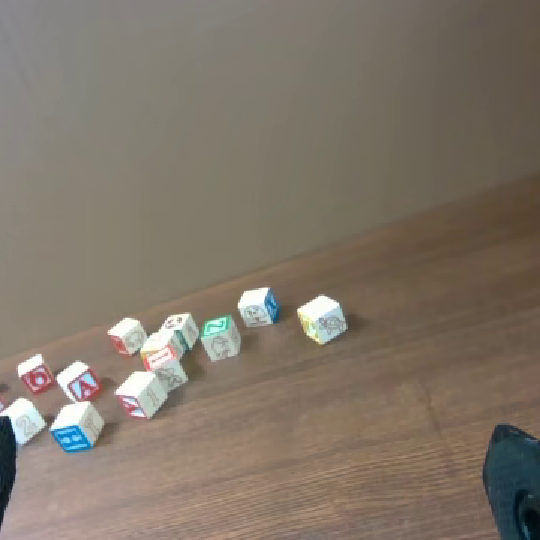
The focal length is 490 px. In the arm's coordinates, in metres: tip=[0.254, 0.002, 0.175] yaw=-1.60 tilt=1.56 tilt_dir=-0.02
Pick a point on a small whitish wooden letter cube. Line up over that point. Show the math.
Small whitish wooden letter cube: at (320, 314)
Going straight down, the gripper lands: below the picture
Offset right in the picture ≈ 0.004 m
Offset up in the picture ≈ 0.313 m
Picture right, in the arm's axes = (cos(yaw), sin(yaw)) = (cos(-1.60), sin(-1.60)) = (-0.029, -1.000)
Picture up, in the arm's axes = (-sin(yaw), cos(yaw)) = (1.000, -0.029)
Move = offset right * picture right + offset up * picture up = 0.004 * (-0.029, -1.000) + 0.313 * (1.000, -0.029) = (0.313, -0.013) m
Target = tip + move = (0.254, 0.002) + (0.313, -0.013) = (0.567, -0.011) m
Length of the move = sqrt(0.313^2 + (-0.013)^2) = 0.313 m
Lined up already (within 0.02 m)? 0.313 >= 0.02, so no
